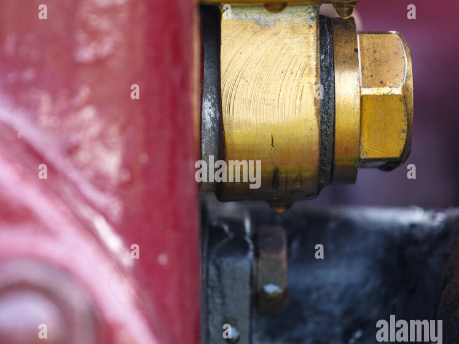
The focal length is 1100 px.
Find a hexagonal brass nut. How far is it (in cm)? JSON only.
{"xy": [385, 99], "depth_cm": 20.5}
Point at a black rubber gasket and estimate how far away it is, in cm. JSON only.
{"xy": [326, 103], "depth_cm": 20.1}
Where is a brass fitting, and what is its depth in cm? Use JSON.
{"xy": [297, 74], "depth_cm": 19.5}
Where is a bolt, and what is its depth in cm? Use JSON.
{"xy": [13, 342], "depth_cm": 15.1}
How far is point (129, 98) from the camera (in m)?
0.163
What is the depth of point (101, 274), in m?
0.158
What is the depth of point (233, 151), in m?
0.201
